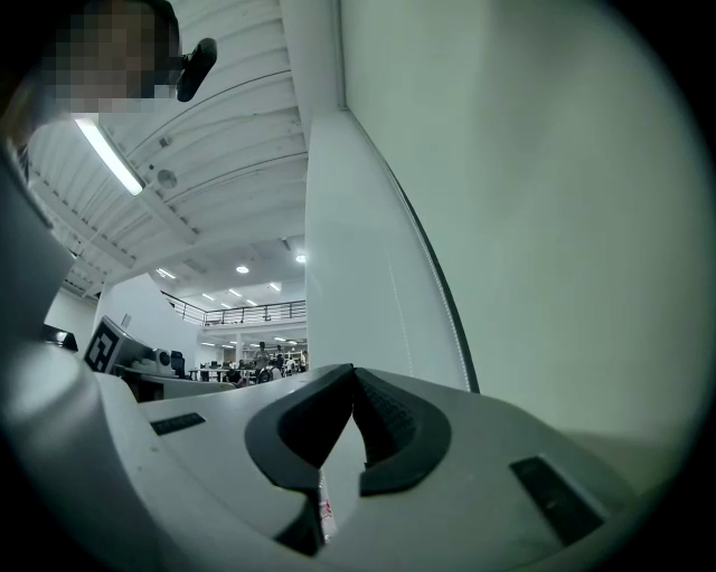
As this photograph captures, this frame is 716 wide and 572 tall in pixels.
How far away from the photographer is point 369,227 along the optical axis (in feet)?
1.102

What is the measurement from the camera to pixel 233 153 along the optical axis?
955 millimetres

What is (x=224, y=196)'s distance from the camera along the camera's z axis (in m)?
1.275

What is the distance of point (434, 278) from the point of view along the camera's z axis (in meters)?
0.285

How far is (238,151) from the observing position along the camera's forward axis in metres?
0.954

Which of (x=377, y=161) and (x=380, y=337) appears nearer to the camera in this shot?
(x=380, y=337)

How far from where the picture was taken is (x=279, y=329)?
3182 millimetres

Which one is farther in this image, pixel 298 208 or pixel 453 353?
pixel 298 208

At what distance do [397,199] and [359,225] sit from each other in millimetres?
123

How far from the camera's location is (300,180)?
4.376 ft

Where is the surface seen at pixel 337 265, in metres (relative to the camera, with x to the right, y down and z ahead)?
(-0.031, -0.036, 0.303)

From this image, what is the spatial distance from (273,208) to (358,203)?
5.154ft

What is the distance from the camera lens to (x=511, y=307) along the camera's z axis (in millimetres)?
127

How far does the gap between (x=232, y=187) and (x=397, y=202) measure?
1653 millimetres

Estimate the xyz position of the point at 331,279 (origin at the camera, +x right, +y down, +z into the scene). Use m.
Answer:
(-0.040, -0.009, 0.292)

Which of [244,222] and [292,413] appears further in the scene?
[244,222]

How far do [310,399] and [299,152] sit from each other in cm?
156.7
